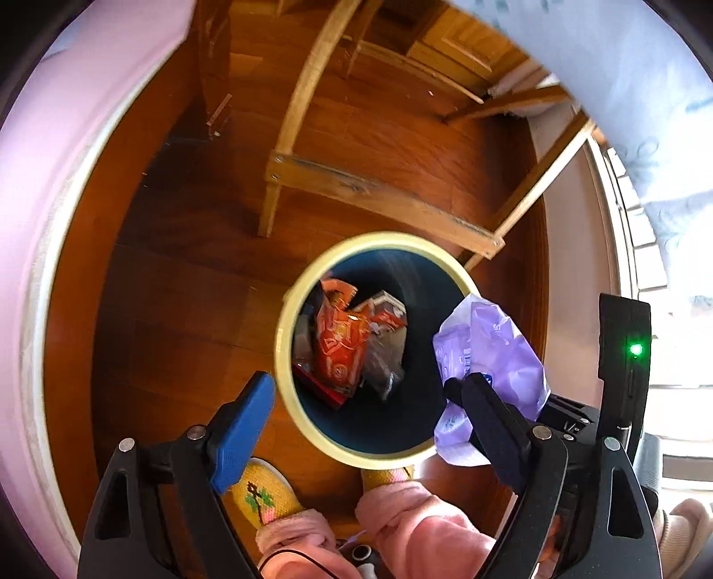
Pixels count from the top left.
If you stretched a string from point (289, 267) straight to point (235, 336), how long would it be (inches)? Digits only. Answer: 6.4
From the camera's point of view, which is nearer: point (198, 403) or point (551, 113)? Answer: point (198, 403)
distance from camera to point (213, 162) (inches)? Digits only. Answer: 17.5
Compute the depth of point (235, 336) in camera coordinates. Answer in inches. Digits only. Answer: 17.6
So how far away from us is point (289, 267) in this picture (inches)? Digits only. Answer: 19.5
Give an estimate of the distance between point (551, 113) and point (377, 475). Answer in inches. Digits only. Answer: 51.2
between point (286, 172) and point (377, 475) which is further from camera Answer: point (377, 475)
